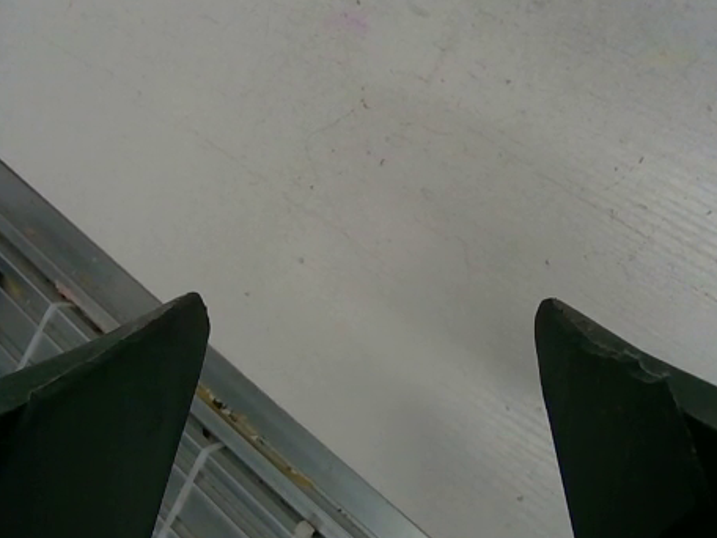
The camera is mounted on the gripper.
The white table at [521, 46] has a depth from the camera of 28.0 centimetres.
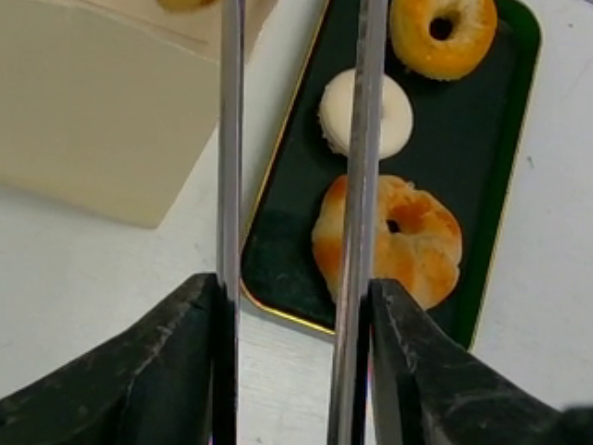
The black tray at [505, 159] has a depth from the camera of 56.6 centimetres.
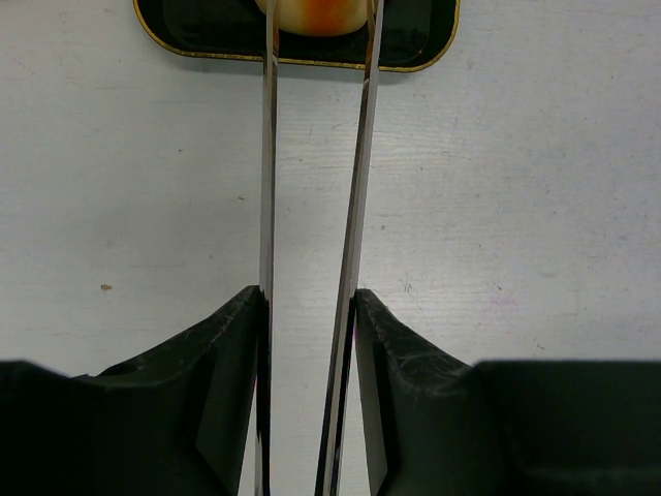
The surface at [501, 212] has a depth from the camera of 27.6 centimetres.
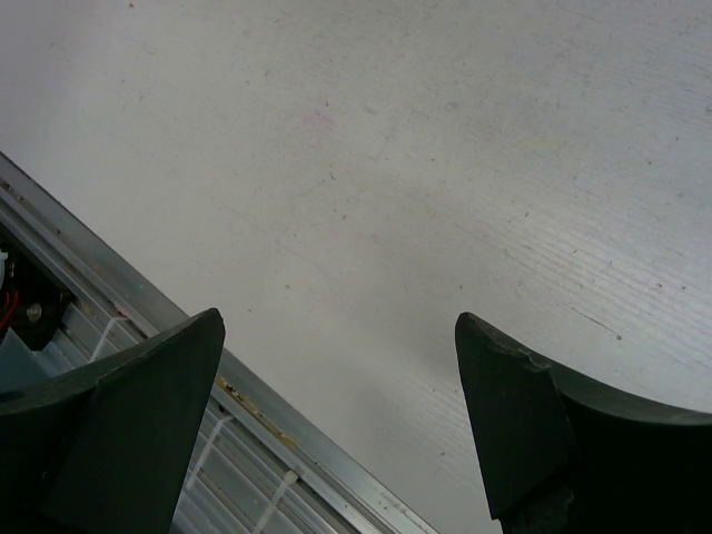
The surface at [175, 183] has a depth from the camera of 38.2 centimetres.
